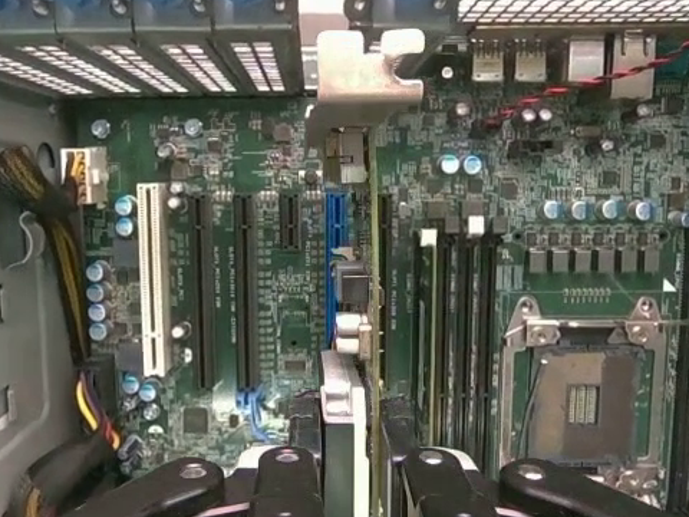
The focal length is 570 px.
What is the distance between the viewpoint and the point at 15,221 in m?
0.204

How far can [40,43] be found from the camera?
14.9 cm

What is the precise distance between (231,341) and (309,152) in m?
0.093

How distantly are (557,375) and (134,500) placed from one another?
22.1 centimetres

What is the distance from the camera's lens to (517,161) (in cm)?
25.6

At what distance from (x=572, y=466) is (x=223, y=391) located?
6.60 inches

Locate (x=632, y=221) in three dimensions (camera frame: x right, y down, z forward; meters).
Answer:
(0.131, -0.017, 0.262)

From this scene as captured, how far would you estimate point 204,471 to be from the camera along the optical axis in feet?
0.333

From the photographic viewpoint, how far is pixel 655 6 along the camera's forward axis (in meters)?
0.197

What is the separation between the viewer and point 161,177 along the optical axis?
0.818ft

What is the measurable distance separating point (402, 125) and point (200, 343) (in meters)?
0.134

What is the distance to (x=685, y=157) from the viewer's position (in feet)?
0.854

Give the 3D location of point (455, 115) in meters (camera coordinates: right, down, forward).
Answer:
(0.048, -0.061, 0.244)

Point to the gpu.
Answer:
(345, 323)

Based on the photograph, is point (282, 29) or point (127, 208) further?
point (127, 208)

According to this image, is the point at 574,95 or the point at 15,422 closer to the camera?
the point at 15,422

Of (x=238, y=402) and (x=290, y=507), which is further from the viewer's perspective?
(x=238, y=402)

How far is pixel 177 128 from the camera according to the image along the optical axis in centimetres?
24.7

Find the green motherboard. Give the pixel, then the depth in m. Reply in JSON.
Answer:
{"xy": [243, 282], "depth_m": 0.251}
